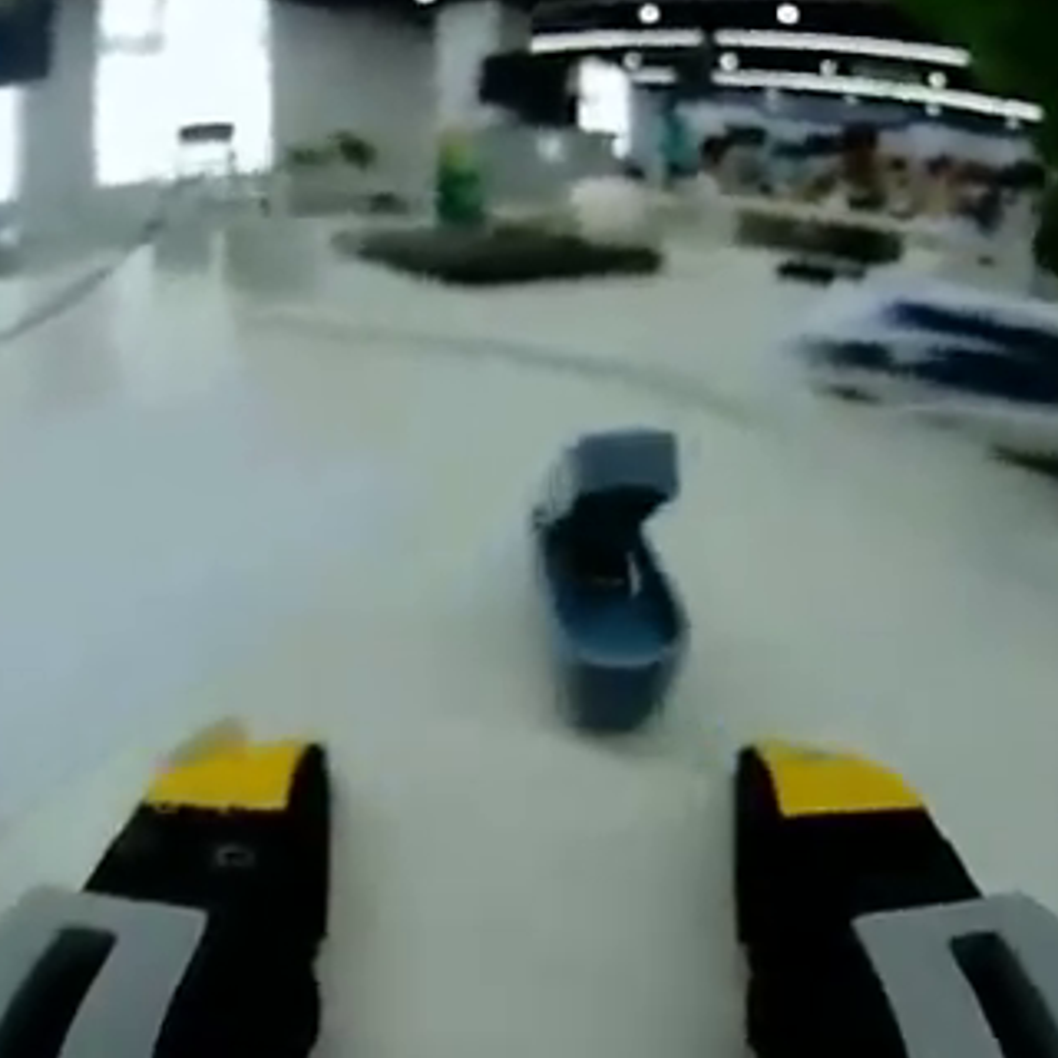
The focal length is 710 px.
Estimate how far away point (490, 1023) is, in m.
0.074
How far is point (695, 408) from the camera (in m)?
0.315
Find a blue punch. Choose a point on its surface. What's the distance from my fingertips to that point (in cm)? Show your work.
Where the fingertips would meet: at (575, 721), depth ≈ 12.8 cm
Blue punch: at (616, 613), depth ≈ 13.9 cm
Forward = object depth − fingertip depth = 13.9 − 12.8 = 1.1 cm
Right of the fingertips ≈ 0.9 cm
Down from the fingertips ≈ -1.9 cm
Total distance = √(forward² + right² + down²) = √(1.1² + 0.9² + (-1.9)²) = 2.4 cm
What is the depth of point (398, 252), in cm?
70.5
